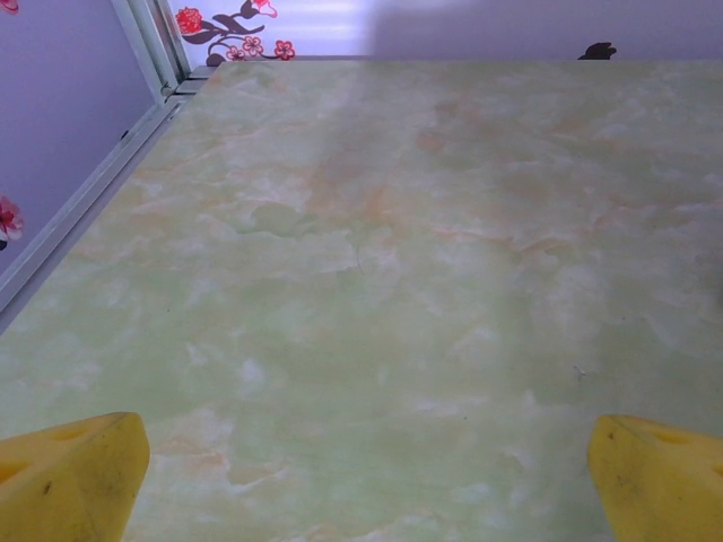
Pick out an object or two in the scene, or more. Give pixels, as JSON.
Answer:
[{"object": "metal frame rail", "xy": [85, 203]}]

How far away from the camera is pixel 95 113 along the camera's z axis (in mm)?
373

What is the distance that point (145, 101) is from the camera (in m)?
0.43

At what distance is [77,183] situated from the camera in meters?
0.36

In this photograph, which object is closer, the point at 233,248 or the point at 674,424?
the point at 674,424

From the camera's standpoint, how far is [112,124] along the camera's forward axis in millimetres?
395

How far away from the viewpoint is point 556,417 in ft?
0.56

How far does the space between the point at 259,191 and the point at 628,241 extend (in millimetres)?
212

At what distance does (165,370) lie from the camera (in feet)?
0.65

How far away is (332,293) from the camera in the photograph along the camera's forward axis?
0.22 metres

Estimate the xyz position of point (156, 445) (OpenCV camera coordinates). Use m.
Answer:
(-0.081, 0.069, 0.174)

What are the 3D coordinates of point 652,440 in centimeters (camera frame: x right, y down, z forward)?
(5.1, 3.0, 7.7)

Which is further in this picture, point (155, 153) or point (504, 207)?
point (155, 153)

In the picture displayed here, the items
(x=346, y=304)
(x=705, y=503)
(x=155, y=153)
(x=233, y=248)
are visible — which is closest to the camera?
(x=705, y=503)

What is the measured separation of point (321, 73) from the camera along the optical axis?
38.4cm

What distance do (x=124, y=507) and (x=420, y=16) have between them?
411 mm

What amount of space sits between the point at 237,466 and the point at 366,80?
1.028 ft

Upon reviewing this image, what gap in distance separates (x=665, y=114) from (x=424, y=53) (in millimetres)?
205
